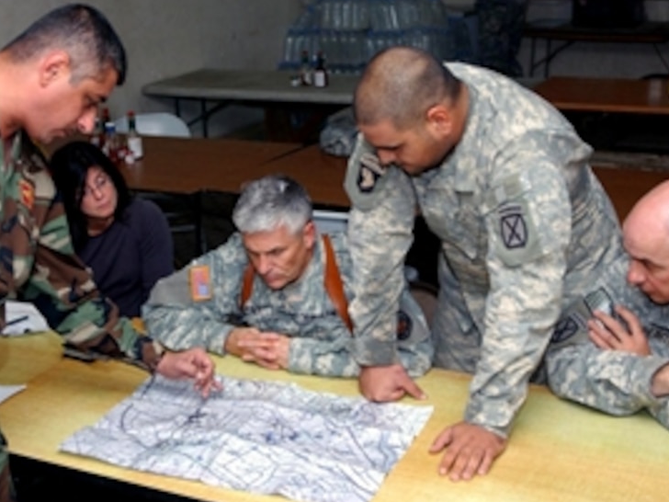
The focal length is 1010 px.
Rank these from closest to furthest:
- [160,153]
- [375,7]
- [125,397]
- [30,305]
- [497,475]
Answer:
[497,475] → [125,397] → [30,305] → [160,153] → [375,7]

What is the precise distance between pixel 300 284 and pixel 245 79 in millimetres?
4555

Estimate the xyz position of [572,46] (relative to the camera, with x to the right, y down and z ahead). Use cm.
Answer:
(220, -190, 954)

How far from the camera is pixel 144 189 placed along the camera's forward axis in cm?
427

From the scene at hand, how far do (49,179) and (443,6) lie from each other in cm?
740

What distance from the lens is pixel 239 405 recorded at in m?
2.21

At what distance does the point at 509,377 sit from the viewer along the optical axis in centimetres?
195

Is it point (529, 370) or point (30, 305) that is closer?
point (529, 370)

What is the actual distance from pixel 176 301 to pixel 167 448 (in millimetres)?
680

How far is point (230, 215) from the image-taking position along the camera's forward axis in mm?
4139

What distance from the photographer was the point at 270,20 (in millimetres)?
8392

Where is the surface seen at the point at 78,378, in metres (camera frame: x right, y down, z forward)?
(-0.61, 0.30, 2.39)

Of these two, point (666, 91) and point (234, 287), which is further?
point (666, 91)

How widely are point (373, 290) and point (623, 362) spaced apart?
553mm

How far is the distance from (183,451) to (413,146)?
75cm

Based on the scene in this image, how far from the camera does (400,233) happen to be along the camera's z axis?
228 centimetres

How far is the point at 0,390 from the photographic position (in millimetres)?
2311

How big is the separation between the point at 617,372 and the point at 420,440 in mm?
420

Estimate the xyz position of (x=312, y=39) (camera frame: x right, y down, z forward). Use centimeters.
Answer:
(-18, -174, 831)

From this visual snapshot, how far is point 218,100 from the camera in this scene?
6.66 metres

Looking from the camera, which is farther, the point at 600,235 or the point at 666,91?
the point at 666,91

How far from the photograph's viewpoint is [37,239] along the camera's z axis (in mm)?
2013

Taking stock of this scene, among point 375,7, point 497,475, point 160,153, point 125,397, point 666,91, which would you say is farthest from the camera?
point 375,7
